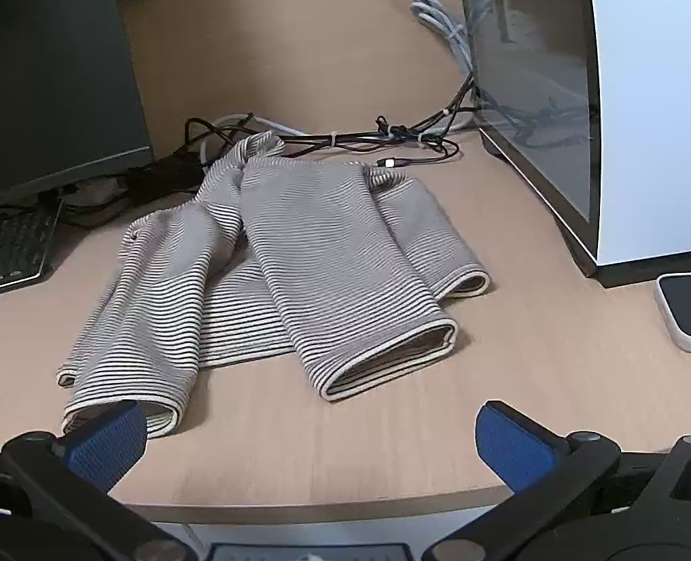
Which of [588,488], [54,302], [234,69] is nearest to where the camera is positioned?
[588,488]

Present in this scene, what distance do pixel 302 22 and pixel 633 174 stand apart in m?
0.49

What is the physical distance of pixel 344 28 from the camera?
0.61 m

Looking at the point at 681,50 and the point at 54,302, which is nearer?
the point at 681,50

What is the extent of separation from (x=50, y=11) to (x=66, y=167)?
0.18 meters

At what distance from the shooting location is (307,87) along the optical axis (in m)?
0.65

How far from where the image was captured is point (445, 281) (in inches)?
13.39

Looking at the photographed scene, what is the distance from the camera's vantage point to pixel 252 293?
365 mm

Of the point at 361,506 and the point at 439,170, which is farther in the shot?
the point at 439,170

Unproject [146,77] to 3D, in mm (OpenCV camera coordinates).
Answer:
(-277, -288, 642)

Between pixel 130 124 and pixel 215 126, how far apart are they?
0.14 m

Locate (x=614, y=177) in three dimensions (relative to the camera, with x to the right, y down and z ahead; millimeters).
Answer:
(166, -63, 279)

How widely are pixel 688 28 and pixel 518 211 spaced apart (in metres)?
0.24

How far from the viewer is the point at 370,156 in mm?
632

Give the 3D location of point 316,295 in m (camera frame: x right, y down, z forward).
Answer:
(-0.019, 0.010, 0.349)

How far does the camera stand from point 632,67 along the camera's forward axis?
0.24 metres

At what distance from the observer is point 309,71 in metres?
0.64

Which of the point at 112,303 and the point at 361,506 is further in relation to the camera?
the point at 112,303

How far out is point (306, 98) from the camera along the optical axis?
2.157 ft

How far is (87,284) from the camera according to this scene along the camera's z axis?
0.47 m

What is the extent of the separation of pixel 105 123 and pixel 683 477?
0.55m

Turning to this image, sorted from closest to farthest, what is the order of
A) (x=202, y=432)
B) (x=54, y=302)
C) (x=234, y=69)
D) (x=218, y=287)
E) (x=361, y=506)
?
(x=361, y=506)
(x=202, y=432)
(x=218, y=287)
(x=54, y=302)
(x=234, y=69)

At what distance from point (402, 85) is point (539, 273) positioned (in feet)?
1.28
